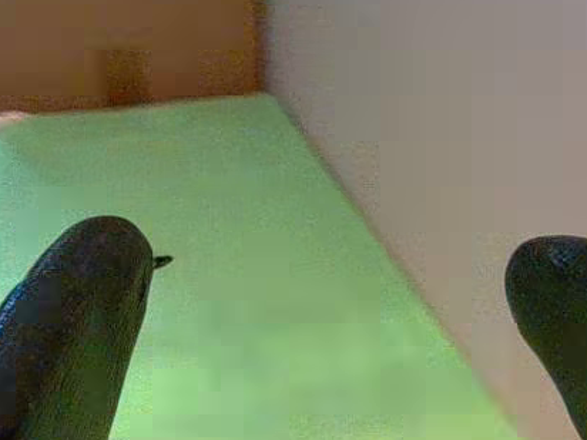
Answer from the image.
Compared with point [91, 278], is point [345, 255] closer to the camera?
No
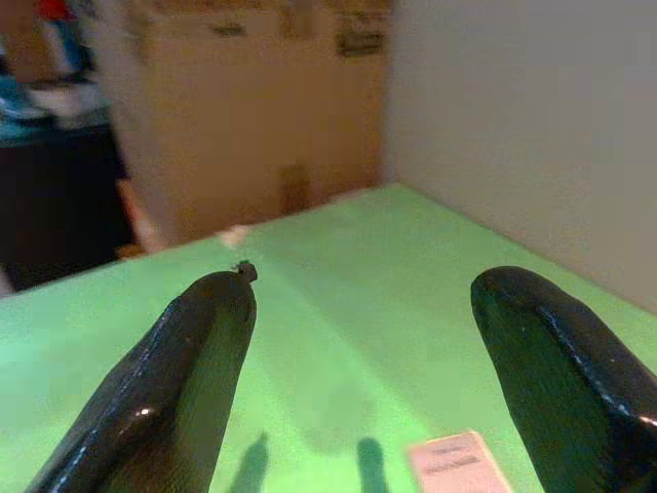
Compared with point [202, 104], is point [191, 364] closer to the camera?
Yes
